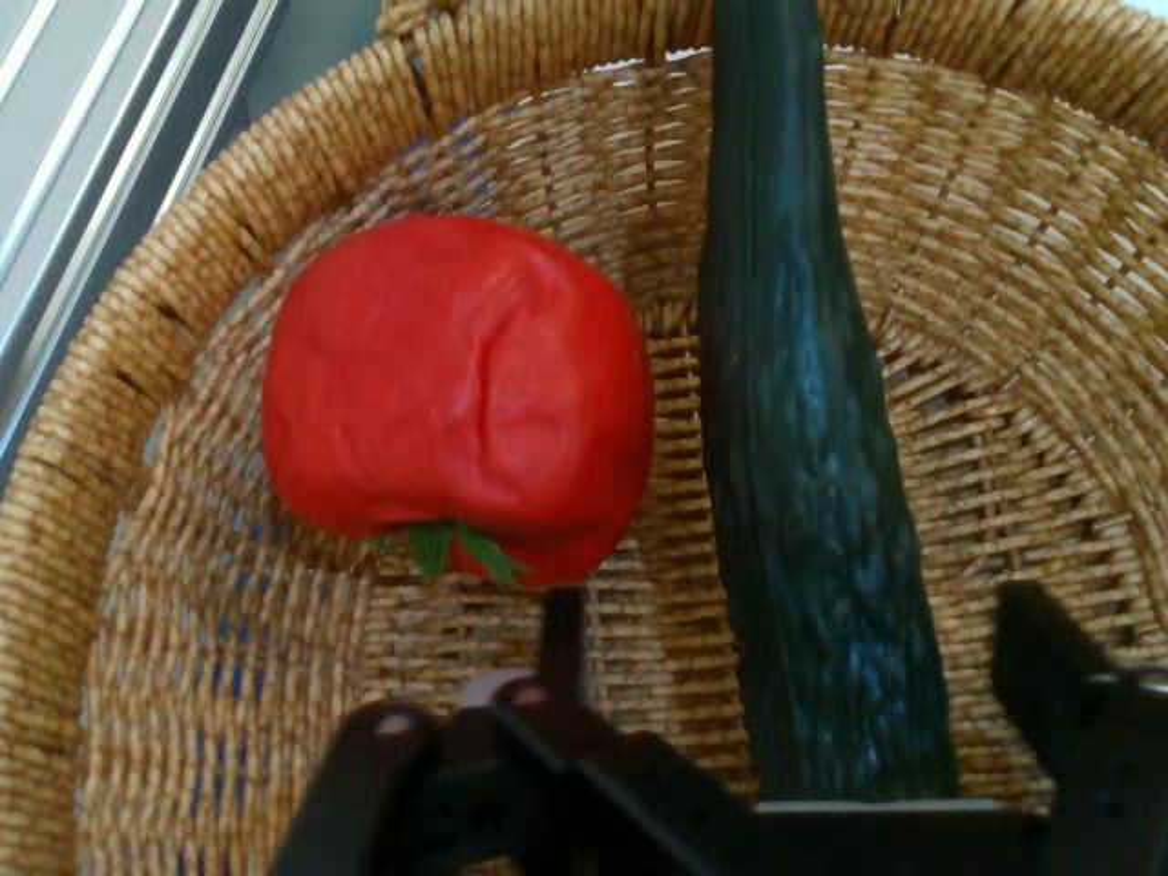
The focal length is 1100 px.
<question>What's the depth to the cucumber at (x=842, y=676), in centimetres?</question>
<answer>18.4cm.</answer>
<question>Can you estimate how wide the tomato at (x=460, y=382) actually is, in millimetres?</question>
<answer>74mm.</answer>
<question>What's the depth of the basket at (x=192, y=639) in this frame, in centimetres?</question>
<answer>22.5cm.</answer>
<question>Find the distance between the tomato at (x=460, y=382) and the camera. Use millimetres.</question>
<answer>194mm.</answer>
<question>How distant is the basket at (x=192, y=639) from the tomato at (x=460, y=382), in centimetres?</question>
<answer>8.3cm.</answer>
